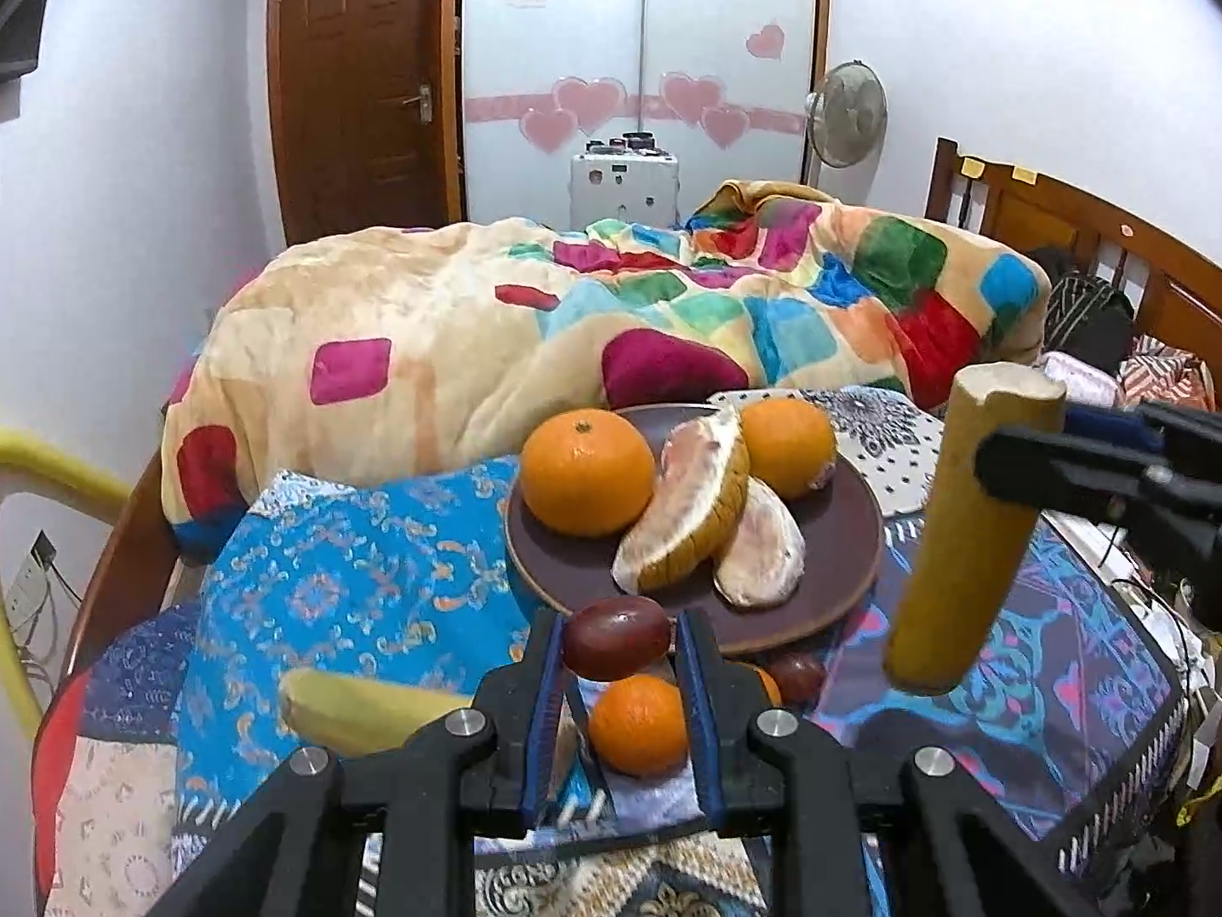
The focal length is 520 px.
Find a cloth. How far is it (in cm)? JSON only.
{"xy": [378, 355], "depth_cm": 49.0}
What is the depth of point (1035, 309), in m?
0.550
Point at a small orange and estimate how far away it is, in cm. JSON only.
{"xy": [586, 467], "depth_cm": 23.7}
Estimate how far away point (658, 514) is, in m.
0.242
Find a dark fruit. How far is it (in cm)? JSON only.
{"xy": [614, 635], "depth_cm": 11.2}
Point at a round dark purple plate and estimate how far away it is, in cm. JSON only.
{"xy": [842, 520], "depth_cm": 26.0}
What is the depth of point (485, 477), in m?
0.311
